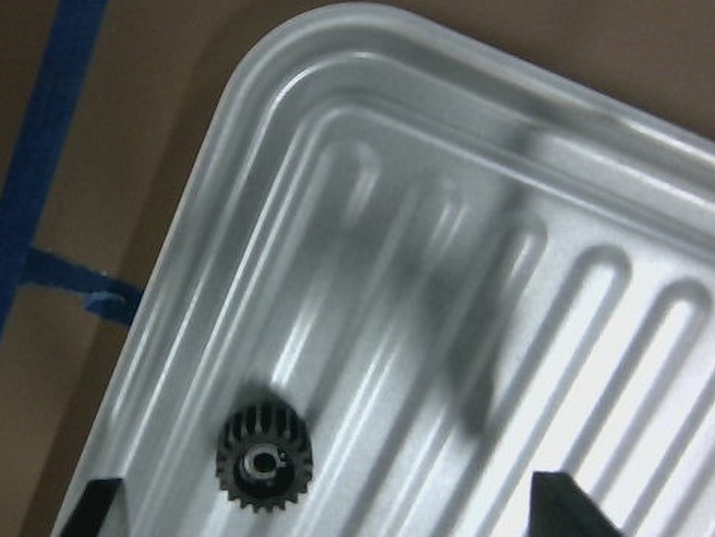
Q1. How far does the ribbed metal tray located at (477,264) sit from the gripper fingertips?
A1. Distance from the claw tips to the ribbed metal tray located at (477,264) is estimated at 6.3 cm.

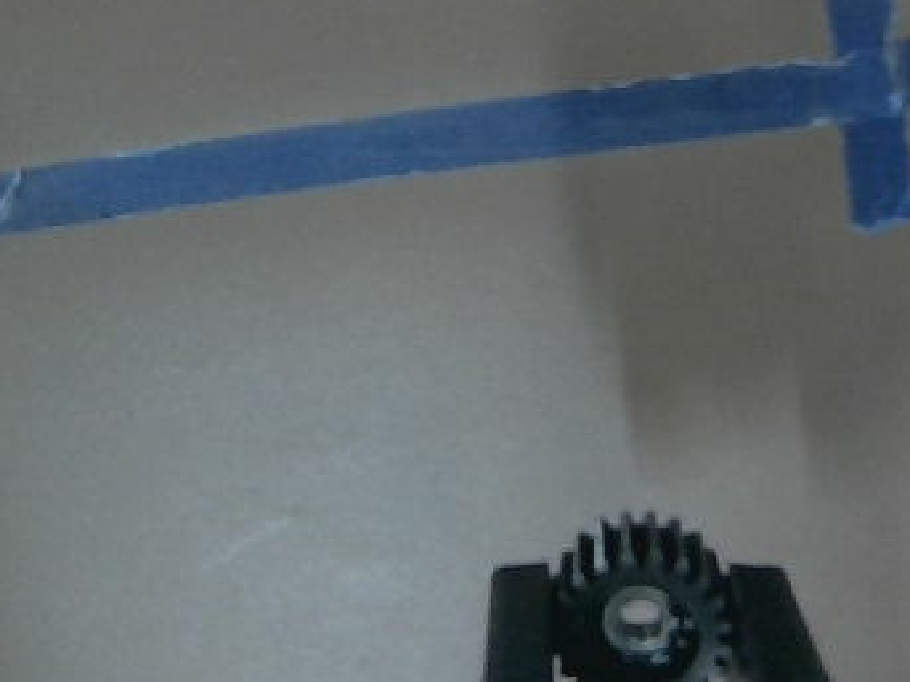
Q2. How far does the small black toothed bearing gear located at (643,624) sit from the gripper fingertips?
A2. Distance from the claw tips to the small black toothed bearing gear located at (643,624) is estimated at 1.2 cm.

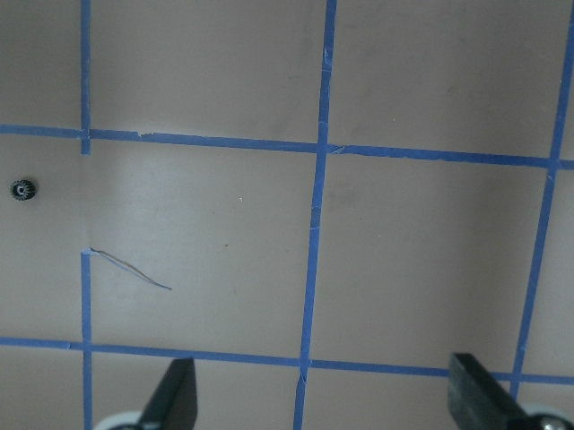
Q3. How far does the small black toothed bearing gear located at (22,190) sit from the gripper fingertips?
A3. Distance from the claw tips to the small black toothed bearing gear located at (22,190) is estimated at 41.4 cm.

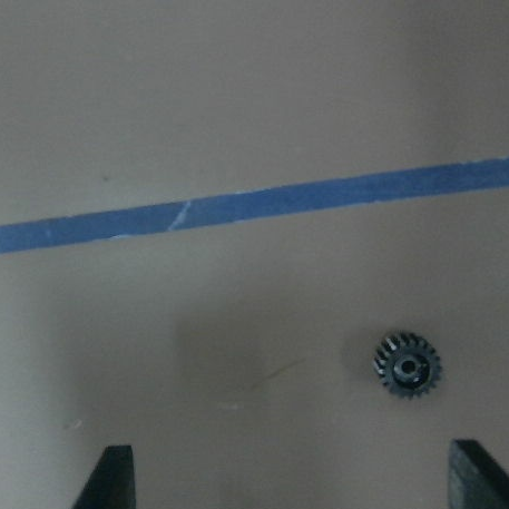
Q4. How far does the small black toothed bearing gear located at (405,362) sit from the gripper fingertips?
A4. Distance from the claw tips to the small black toothed bearing gear located at (405,362) is estimated at 5.6 cm.

